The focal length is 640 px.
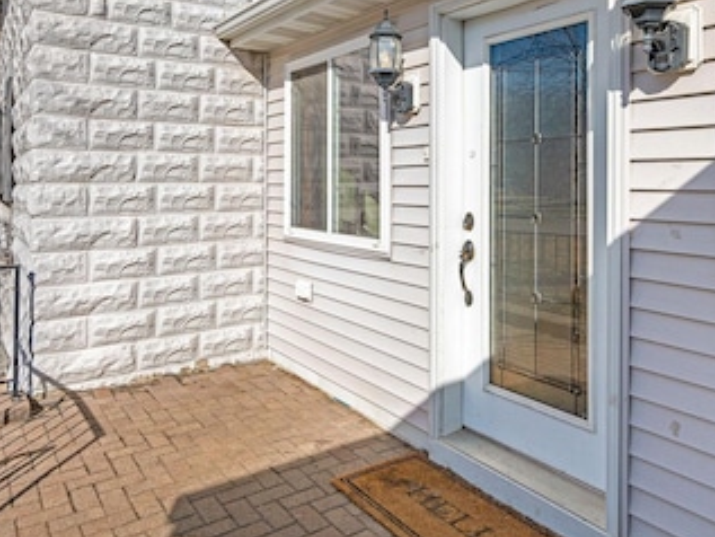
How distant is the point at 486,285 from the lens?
3240 millimetres

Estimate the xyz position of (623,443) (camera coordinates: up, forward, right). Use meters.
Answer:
(-0.63, 2.41, 0.99)

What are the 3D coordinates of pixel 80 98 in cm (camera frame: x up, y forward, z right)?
(115, 428, -184)

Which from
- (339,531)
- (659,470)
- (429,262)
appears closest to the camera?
(659,470)

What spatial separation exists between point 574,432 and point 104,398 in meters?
3.02

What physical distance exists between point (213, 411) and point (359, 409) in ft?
2.96

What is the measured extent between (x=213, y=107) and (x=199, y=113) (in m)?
0.12

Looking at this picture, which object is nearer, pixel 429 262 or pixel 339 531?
pixel 339 531

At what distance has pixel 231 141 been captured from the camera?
489cm

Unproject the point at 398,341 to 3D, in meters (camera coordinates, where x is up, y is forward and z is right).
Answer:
(-0.40, 3.69, 0.24)

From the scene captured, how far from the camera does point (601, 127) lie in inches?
99.7

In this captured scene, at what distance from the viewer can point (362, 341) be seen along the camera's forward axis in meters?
4.02

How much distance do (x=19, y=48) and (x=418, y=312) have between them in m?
3.73

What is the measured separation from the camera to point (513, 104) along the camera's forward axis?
2.99m

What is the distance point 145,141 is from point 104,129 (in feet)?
0.90

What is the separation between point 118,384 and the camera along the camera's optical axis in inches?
181

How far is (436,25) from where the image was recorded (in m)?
3.16

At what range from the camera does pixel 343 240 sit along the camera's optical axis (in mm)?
4167

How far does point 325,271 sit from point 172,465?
1.53m

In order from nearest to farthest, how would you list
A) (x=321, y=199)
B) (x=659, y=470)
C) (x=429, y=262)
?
(x=659, y=470) < (x=429, y=262) < (x=321, y=199)

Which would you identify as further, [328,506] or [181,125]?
[181,125]

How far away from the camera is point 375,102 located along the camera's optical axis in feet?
12.4

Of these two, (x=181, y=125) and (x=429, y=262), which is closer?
(x=429, y=262)
